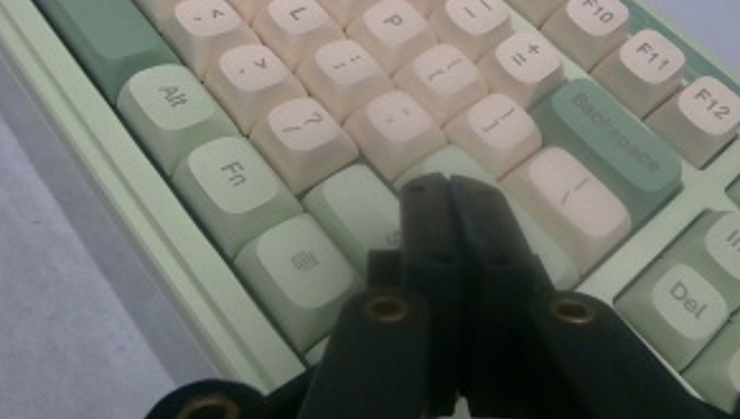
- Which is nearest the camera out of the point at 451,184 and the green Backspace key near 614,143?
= point at 451,184
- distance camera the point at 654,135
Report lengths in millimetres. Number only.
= 125
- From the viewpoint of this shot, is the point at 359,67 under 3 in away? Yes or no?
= no
